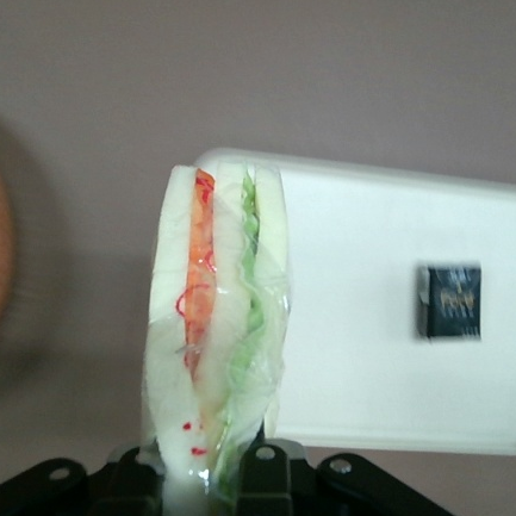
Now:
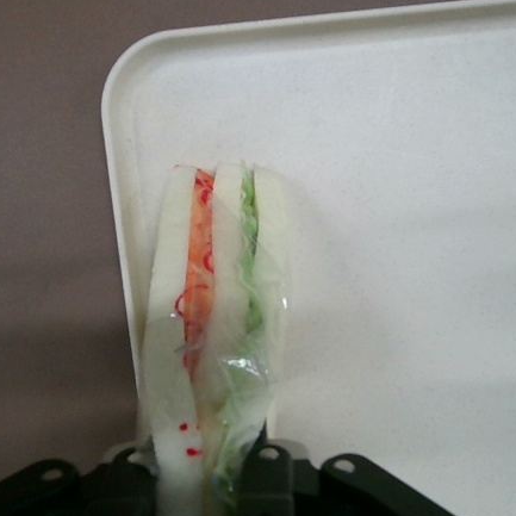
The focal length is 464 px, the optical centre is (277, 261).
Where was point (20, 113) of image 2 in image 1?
[150, 172]
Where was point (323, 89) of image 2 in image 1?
[299, 195]
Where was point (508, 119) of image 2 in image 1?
[381, 228]
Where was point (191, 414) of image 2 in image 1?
moved
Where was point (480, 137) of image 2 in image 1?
[367, 233]
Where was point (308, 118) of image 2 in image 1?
[289, 207]
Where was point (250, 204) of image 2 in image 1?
moved
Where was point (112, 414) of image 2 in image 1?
hidden
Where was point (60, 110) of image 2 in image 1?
hidden
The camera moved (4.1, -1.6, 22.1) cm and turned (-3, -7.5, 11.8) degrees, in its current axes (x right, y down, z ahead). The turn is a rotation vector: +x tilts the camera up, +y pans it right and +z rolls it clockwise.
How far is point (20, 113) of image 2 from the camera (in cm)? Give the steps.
In image 1: (150, 172)
Lens distortion: small
Without the rotation = (150, 172) rotated by (3, 7.5, -11.8) degrees = (195, 171)
Parallax in x = 195 - 20 = 175 px
Pixels from centre = 195 - 277 = -82 px
Depth = (focal length · move right - pixels from centre · move ahead) / parallax = (464 · 4.1 - (-82) · 22.1) / 175 = (1902.4 - (-1812.2)) / 175 = 3714.6 / 175 = 21.2 cm
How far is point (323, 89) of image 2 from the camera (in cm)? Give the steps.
In image 1: (299, 195)
Lens distortion: small
Without the rotation = (299, 195) rotated by (3, 7.5, -11.8) degrees = (344, 160)
Parallax in y = 160 - 89 = 71 px
Pixels from centre = 160 - 261 = -101 px
Depth = (focal length · move down - pixels from centre · move ahead) / parallax = (464 · (-1.6) - (-101) · 22.1) / 71 = (-742.4 - (-2232.1)) / 71 = 1489.7 / 71 = 21.0 cm
